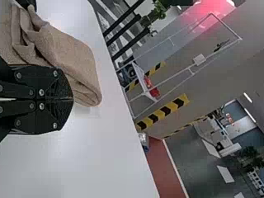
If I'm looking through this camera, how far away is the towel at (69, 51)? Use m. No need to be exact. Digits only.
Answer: 0.38
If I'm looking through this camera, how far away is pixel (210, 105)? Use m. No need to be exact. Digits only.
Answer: 2.46
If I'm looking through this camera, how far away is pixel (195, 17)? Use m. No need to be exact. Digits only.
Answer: 2.45
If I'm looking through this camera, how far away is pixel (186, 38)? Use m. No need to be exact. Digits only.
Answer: 2.39
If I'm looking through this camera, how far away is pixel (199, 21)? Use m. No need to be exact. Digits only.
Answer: 2.37
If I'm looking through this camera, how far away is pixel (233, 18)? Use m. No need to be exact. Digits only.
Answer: 2.09
